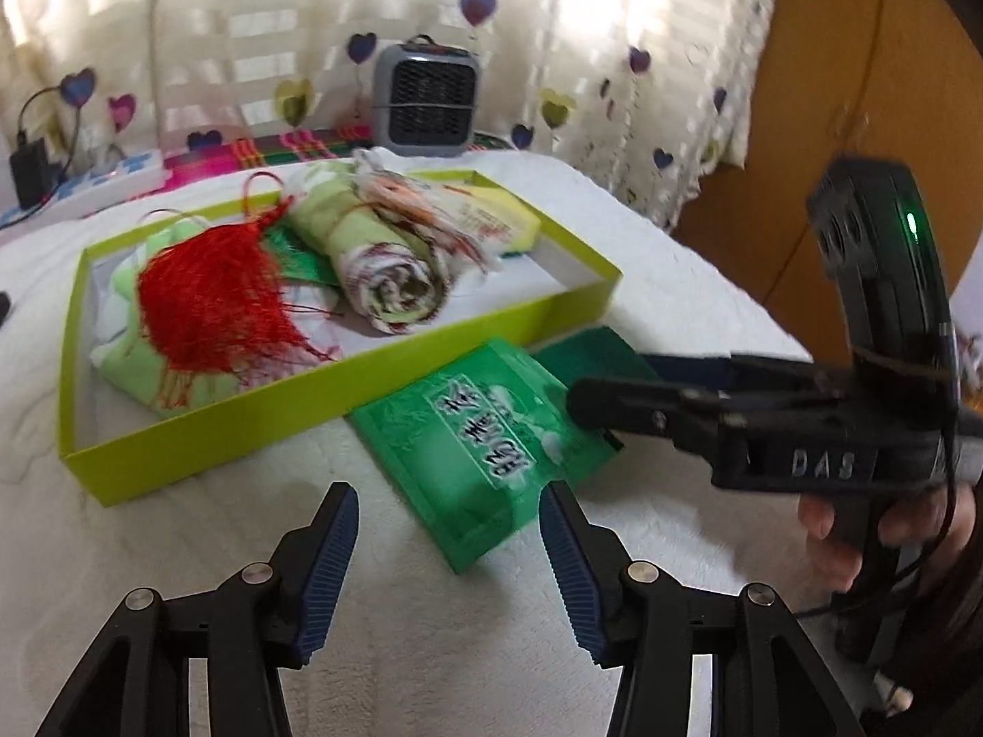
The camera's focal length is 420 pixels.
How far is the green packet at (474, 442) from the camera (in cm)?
16.2
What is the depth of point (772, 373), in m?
0.147
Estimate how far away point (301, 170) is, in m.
0.200
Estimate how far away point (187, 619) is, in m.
0.062
